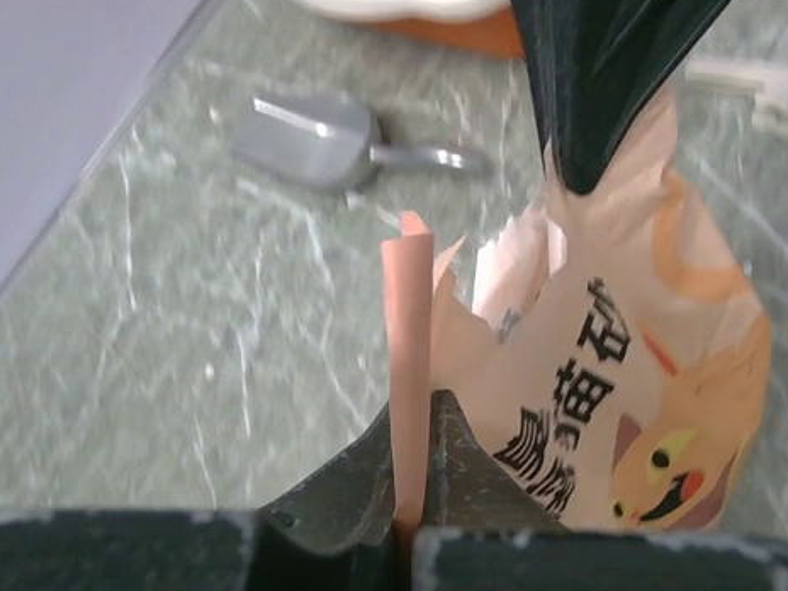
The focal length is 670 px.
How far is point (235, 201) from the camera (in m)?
0.576
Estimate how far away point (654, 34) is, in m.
0.198
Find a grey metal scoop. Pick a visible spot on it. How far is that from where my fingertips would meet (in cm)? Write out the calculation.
Where the fingertips would meet: at (429, 401), depth ≈ 14.9 cm
Grey metal scoop: at (320, 143), depth ≈ 53.2 cm
Forward = object depth - fingertip depth = 53.2 - 14.9 = 38.3 cm
Right of the fingertips ≈ -10.3 cm
Down from the fingertips ≈ -16.1 cm
Distance = √(forward² + right² + down²) = √(38.3² + (-10.3)² + (-16.1)²) = 42.8 cm
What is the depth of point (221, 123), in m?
0.615
